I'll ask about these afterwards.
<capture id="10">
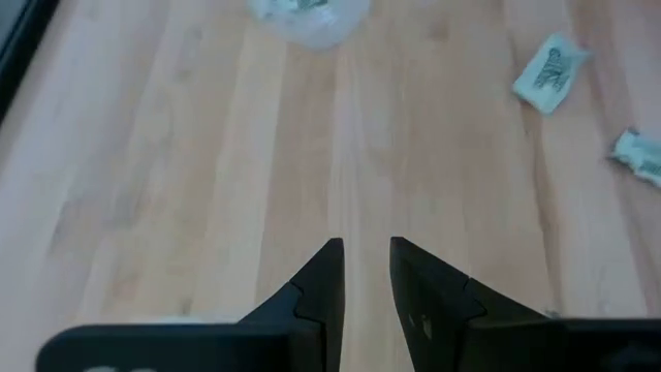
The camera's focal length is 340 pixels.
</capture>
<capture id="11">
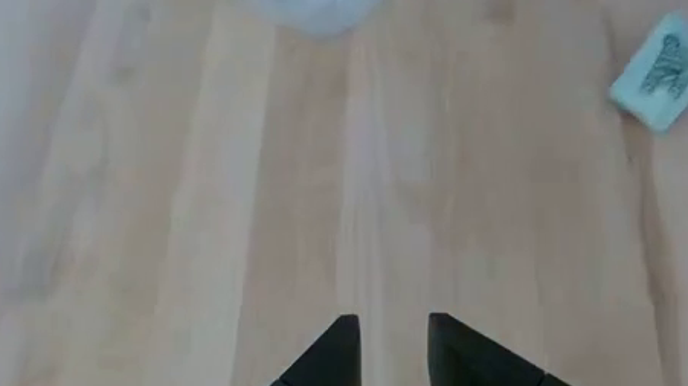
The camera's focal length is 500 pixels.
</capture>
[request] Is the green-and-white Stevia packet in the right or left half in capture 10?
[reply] right
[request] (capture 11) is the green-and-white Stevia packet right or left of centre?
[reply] right
